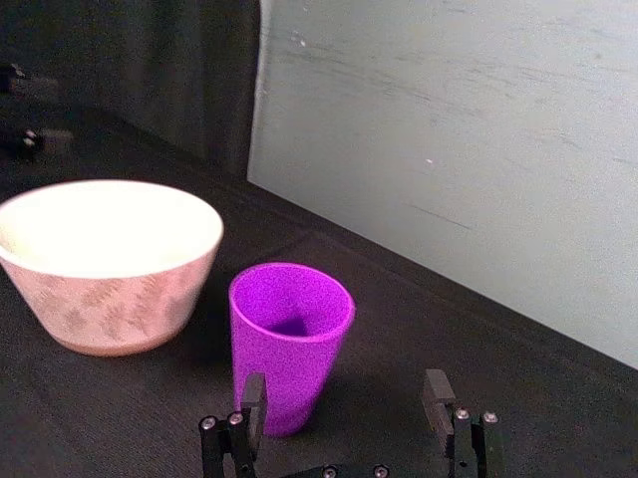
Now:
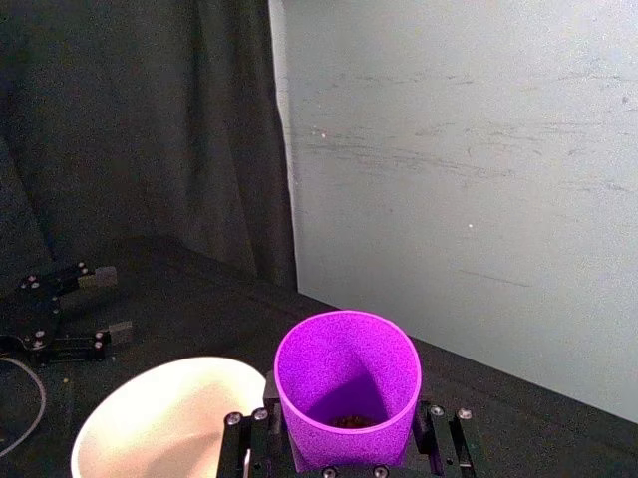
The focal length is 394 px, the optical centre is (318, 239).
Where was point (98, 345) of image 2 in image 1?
[28, 142]
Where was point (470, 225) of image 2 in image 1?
[428, 160]
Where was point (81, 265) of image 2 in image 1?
[16, 68]
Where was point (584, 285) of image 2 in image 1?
[518, 232]
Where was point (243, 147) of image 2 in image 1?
[216, 37]
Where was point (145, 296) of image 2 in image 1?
[83, 155]
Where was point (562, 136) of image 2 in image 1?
[534, 83]
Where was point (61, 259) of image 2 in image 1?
out of view
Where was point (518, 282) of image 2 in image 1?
[460, 222]
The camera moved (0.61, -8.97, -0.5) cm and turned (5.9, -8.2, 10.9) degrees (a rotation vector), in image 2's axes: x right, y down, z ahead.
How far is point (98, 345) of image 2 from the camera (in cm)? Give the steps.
In image 1: (28, 142)
Lens distortion: small
Without the rotation = (28, 142) rotated by (-5.9, 8.2, -10.9) degrees = (102, 236)
Disparity in y = 236 − 345 = -109 px
Pixels from centre = 236 − 239 = -3 px
Depth = (focal length × move down − pixels from centre × move ahead) ÷ disparity = (394 × (-8.97) − (-3) × (-0.5)) ÷ (-109) = (-3534.18 − 1.5) ÷ (-109) = -3535.68 ÷ (-109) = 32.4 cm
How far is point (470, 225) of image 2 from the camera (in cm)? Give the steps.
In image 1: (428, 160)
Lens distortion: small
Without the rotation = (428, 160) rotated by (-5.9, 8.2, -10.9) degrees = (475, 173)
Disparity in y = 173 − 225 = -52 px
Pixels from centre = 173 − 239 = -66 px
Depth = (focal length × move down − pixels from centre × move ahead) ÷ disparity = (394 × (-8.97) − (-66) × (-0.5)) ÷ (-52) = (-3534.18 − 33) ÷ (-52) = -3567.18 ÷ (-52) = 68.6 cm
